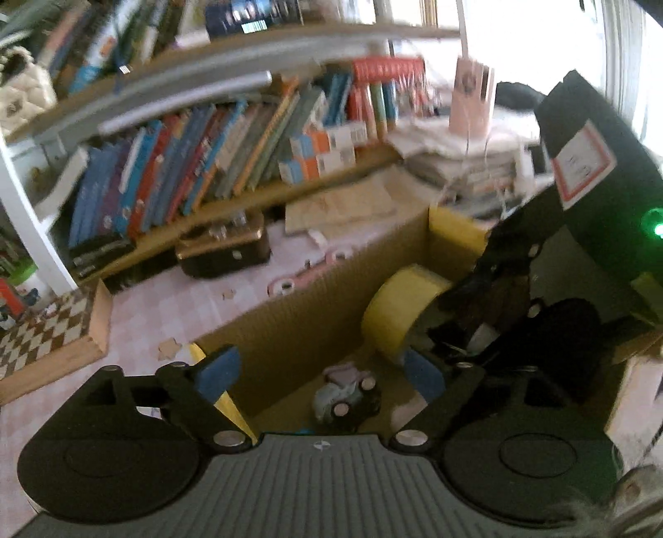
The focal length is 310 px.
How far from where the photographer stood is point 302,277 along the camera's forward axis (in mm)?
400

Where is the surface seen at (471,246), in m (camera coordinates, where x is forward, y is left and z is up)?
(0.243, -0.130, 0.024)

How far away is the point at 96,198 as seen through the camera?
1.397 feet

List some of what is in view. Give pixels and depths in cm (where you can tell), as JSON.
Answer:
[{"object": "small toy car", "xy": [348, 393], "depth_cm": 22.1}, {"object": "checkerboard box", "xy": [49, 339]}, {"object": "open cardboard box", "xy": [290, 314], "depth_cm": 21.8}, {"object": "dark gold-topped case", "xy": [223, 248], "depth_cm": 40.1}, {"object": "yellow tape roll", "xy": [397, 306], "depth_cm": 23.8}, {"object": "bookshelf", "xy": [206, 165], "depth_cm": 50.2}]

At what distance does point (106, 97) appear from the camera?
36.5 centimetres

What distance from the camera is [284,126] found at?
0.529m

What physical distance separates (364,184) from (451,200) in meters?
0.167

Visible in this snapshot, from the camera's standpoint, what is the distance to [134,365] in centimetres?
32.0

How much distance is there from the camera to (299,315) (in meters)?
0.224

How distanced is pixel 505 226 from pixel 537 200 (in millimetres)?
30

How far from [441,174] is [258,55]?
417 mm

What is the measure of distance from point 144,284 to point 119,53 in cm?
39.8

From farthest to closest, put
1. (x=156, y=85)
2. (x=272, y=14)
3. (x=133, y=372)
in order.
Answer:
(x=156, y=85) → (x=272, y=14) → (x=133, y=372)

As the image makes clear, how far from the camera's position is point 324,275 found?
0.221 meters

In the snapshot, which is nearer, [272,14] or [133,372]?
[133,372]

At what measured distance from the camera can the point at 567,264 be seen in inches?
4.27

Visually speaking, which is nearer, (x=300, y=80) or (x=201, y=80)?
(x=201, y=80)

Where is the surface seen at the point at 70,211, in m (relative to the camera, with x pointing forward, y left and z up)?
(0.415, 0.450, 0.115)
